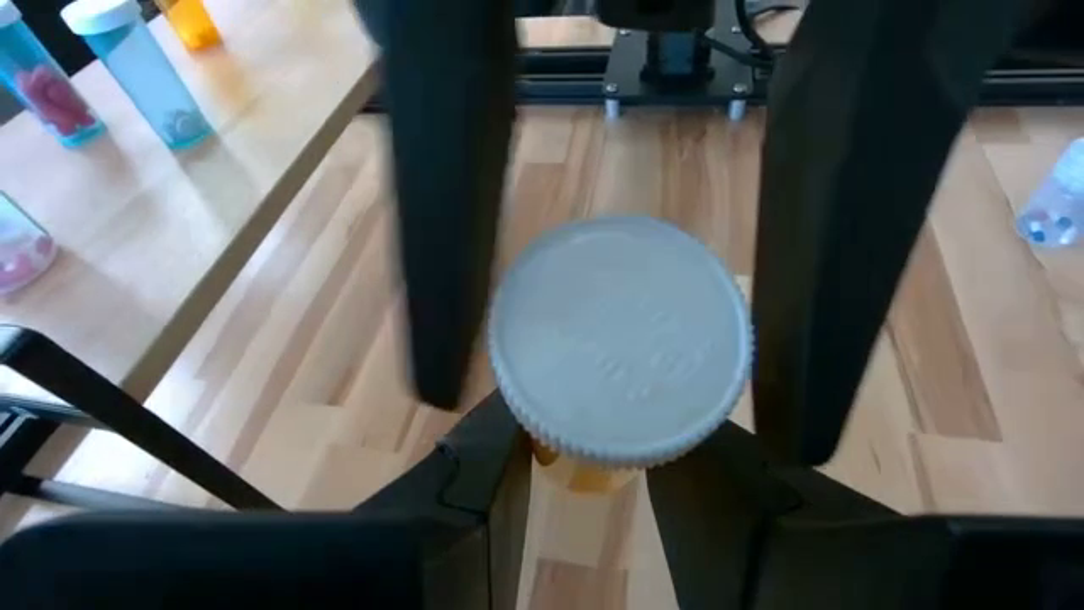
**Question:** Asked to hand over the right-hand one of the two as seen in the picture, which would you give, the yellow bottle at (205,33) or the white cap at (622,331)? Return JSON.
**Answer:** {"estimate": "the white cap"}

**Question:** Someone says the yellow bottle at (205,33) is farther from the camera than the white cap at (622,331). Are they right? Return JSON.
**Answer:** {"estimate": "yes"}

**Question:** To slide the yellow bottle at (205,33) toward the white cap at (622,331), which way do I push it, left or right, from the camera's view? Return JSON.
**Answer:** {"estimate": "right"}

